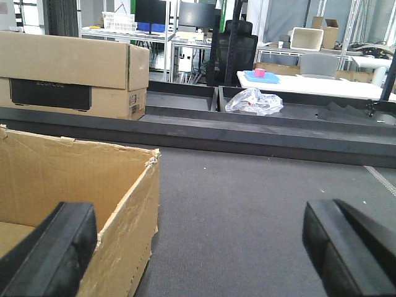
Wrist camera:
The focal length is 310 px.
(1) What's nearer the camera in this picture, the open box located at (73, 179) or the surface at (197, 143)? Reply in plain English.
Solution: Of the open box located at (73, 179) and the surface at (197, 143), the camera is closer to the open box located at (73, 179).
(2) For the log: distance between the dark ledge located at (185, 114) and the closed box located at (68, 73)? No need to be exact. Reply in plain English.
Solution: The Euclidean distance from the dark ledge located at (185, 114) to the closed box located at (68, 73) measures 44 centimeters.
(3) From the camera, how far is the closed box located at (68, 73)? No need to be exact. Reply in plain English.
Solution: In this image, the depth of the closed box located at (68, 73) is roughly 89 centimeters.
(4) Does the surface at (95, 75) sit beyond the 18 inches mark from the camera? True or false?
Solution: True.
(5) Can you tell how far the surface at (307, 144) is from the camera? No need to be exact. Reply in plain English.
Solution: Looking through the camera, the surface at (307, 144) is about 91 centimeters away.
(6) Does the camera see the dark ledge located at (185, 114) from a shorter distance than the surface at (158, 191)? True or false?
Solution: False.
